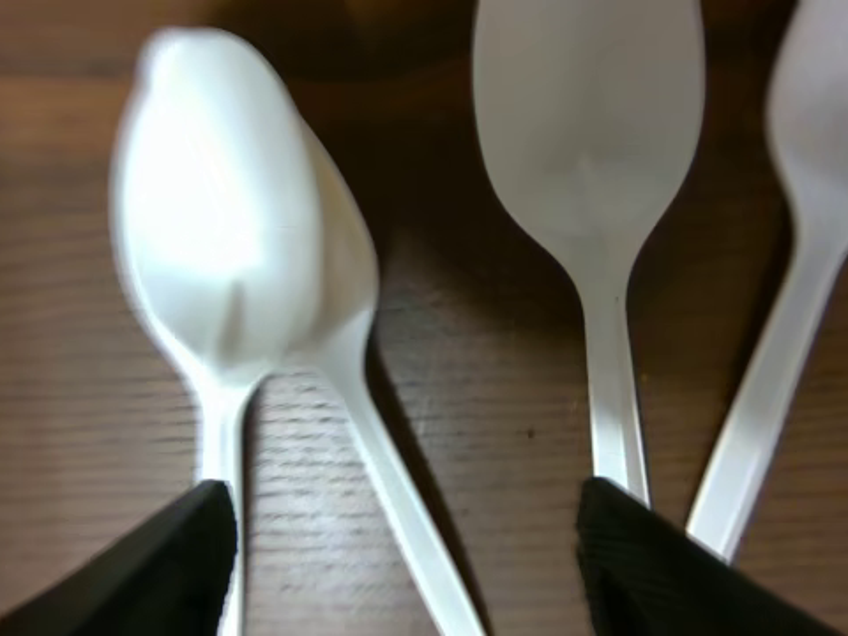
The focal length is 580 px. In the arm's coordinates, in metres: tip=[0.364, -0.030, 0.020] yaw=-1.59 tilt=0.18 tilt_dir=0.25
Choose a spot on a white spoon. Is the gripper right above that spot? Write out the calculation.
White spoon: at (211, 117)
Where the gripper would land: (403, 434)
Gap right in the image ≈ -0.031 m
Gap up in the image ≈ 0.065 m
Image right, in the arm's axes = (cos(yaw), sin(yaw)) = (cos(-1.59), sin(-1.59)) = (-0.019, -1.000)
Image up, in the arm's axes = (-sin(yaw), cos(yaw)) = (1.000, -0.019)
Move = gap right · image right + gap up · image up = -0.031 · (-0.019, -1.000) + 0.065 · (1.000, -0.019) = (0.066, 0.030) m
Goal = tip + move = (0.364, -0.030) + (0.066, 0.030) = (0.430, 0.000) m
Distance to move = √(0.066² + 0.030²) = 0.072 m
Lined up (within 0.02 m)? 0.072 ≥ 0.02, so no
